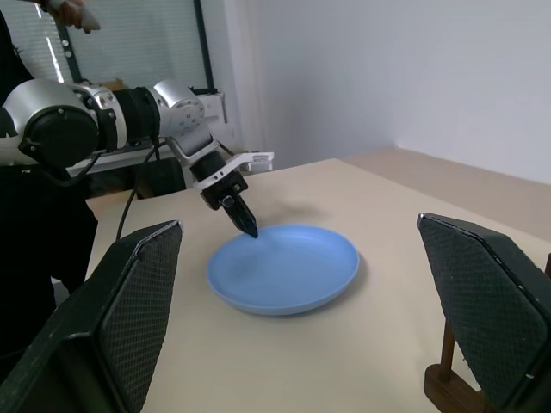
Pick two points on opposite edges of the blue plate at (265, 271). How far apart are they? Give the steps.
Physical size ≈ 18.2 cm
Edges: (208, 277), (358, 262)
Apparent size = √((358 - 208)² + (277 - 262)²) = 151 px
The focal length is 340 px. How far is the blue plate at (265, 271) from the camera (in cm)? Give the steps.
Distance = focal length × physical size / apparent size = 340 × 18.2 / 151 = 41.0 cm
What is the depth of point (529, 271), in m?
0.065
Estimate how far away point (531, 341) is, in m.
0.059
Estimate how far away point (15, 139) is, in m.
0.307
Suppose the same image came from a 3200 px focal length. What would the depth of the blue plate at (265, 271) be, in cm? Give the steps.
Distance = focal length × physical size / apparent size = 3200 × 18.2 / 151 = 385.7 cm
